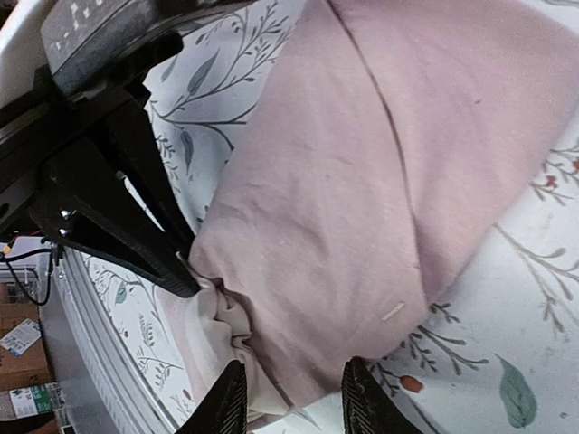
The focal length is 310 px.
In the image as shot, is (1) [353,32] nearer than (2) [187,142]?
Yes

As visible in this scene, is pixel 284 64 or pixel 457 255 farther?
pixel 284 64

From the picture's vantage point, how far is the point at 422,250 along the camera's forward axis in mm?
81

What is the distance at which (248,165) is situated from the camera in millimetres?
118

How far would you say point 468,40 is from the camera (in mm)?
74

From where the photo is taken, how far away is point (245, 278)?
0.380 feet

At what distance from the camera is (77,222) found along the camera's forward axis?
0.114 meters

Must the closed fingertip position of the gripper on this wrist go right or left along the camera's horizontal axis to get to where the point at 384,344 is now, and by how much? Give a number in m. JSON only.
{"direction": "right", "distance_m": 0.028}

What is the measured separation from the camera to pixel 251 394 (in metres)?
0.103

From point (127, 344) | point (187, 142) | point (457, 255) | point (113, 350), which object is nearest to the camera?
point (457, 255)

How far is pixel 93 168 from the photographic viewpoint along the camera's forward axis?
0.089 metres

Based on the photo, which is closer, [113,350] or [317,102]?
[317,102]

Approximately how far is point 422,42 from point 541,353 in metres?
0.099

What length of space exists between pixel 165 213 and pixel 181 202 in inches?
1.92

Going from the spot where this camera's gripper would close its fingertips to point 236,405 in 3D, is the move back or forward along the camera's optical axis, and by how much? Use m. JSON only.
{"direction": "back", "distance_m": 0.017}

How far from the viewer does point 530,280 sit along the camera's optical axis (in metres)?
0.066

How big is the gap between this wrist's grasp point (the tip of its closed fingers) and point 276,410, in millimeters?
28

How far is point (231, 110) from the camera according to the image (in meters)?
0.142

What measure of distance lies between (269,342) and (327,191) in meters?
0.062

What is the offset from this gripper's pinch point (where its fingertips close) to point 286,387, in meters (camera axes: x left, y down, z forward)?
(0.003, 0.015, 0.015)

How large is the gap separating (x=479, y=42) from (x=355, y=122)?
4.9 centimetres

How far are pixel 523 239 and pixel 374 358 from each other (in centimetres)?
5.9

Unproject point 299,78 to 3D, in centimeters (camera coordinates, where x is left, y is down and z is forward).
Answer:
(-0.3, -4.9, 10.4)

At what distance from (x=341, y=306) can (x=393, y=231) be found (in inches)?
1.18

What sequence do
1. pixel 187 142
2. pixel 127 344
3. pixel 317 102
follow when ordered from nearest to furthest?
1. pixel 317 102
2. pixel 187 142
3. pixel 127 344

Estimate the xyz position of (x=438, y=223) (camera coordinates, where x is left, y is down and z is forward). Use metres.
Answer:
(-0.041, 0.003, 0.079)

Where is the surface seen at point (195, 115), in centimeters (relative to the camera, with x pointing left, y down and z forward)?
(5.3, -5.5, 16.1)
